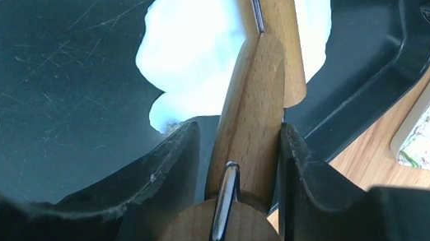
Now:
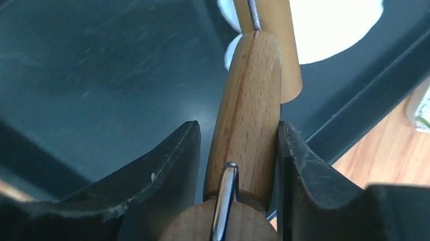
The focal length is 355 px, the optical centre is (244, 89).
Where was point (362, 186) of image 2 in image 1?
hidden
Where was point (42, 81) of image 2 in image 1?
[89, 95]
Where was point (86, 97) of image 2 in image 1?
[124, 112]
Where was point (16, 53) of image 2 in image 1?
[73, 67]
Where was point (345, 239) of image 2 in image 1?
on the gripper
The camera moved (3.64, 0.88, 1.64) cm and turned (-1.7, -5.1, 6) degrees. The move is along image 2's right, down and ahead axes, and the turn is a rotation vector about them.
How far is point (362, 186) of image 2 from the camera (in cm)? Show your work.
Match in image 1: hidden, so can't triangulate
Estimated depth ~ 38.3 cm
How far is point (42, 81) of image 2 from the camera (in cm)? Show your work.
Match in image 1: (89, 95)
Lens distortion: small
With the camera's turn undone = (89, 95) rotated by (1.7, 5.1, -6) degrees = (126, 98)
Parallax in x = 126 - 42 = 84 px
Pixels from centre = 126 - 244 = -118 px
Depth = (focal length * move right - pixels from centre * move ahead) / parallax = (355 * 3.64 - (-118) * 1.64) / 84 = (1292.2 - (-193.52)) / 84 = 1485.72 / 84 = 17.7 cm
